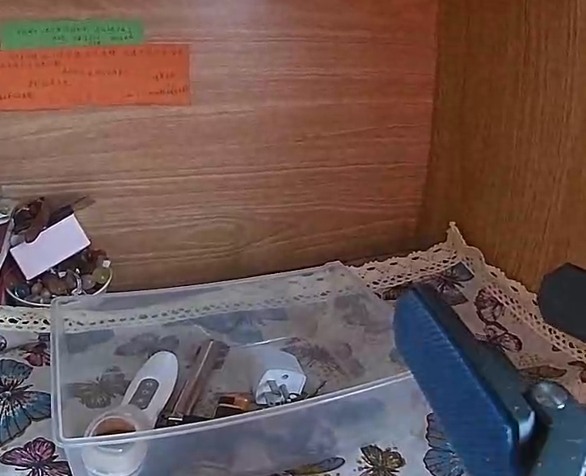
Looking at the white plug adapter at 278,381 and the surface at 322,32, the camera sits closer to the white plug adapter at 278,381.
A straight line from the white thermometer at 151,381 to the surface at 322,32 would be 391 mm long.
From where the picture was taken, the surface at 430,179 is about 634 mm away.
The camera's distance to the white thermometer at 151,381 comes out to 365 mm.
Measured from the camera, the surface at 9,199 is 446 mm away.
